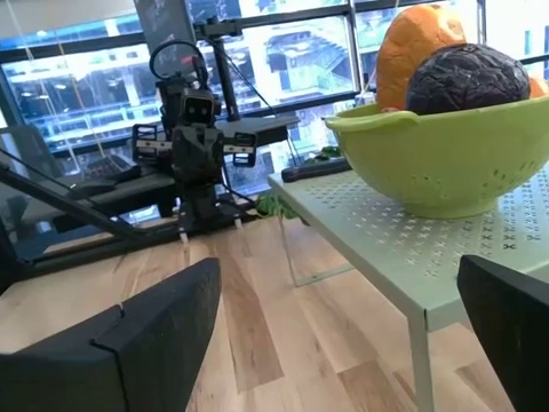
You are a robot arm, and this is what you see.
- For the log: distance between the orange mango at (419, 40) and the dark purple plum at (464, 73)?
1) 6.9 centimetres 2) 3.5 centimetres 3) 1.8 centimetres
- 1)
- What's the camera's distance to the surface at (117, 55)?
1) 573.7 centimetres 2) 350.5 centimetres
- 2)
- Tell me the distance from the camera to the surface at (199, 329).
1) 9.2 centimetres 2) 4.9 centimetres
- 1)
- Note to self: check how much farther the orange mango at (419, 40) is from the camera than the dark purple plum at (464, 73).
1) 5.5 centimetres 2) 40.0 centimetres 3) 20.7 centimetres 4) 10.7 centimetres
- 1)
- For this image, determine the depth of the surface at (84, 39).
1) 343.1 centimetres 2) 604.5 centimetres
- 1)
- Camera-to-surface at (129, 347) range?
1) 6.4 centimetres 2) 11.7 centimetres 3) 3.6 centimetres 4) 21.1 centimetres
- 1)
